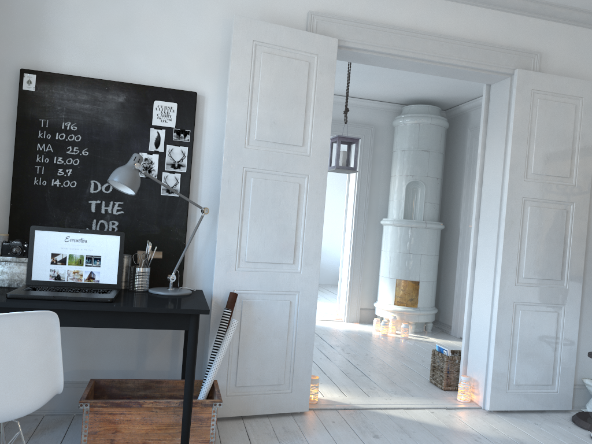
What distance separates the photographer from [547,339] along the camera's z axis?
3578 millimetres

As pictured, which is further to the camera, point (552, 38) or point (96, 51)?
point (552, 38)

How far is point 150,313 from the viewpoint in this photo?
7.67 feet

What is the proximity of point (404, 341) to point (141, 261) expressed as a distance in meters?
3.62

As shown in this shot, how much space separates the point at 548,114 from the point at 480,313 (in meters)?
1.46

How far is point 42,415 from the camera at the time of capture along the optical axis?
287cm

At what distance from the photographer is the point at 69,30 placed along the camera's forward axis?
289 cm

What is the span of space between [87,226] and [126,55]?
3.32ft

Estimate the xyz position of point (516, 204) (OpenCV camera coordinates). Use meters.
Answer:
(1.50, -0.18, 3.49)

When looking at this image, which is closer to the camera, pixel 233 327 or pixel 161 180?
pixel 233 327

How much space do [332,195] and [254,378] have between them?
777 cm

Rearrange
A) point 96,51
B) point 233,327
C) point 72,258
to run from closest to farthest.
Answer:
point 72,258 < point 233,327 < point 96,51

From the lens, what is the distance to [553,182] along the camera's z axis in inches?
140

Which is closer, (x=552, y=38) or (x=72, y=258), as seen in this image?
(x=72, y=258)

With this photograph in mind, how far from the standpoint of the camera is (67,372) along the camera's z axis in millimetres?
2942

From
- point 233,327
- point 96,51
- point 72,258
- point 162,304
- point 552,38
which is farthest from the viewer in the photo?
point 552,38

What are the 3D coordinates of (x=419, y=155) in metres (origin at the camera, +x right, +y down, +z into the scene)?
(1.47, -0.90, 6.09)

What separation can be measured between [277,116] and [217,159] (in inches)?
17.5

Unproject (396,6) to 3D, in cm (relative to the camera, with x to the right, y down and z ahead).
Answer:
(65, -146, 334)

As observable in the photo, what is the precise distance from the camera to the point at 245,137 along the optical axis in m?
2.98

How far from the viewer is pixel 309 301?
317 centimetres

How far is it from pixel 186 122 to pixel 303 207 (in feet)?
2.80

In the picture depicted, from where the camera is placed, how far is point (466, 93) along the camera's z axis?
19.1 ft
